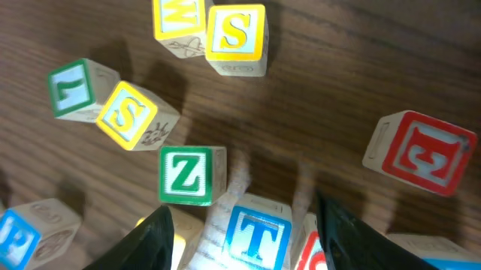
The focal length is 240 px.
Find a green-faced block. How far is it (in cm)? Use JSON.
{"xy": [192, 165], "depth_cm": 12.6}
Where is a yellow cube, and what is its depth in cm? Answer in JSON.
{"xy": [137, 118], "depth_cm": 13.4}
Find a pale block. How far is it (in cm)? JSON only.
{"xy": [83, 82], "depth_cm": 14.2}
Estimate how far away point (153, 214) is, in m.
0.086
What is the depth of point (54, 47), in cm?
18.5
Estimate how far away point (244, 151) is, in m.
0.152
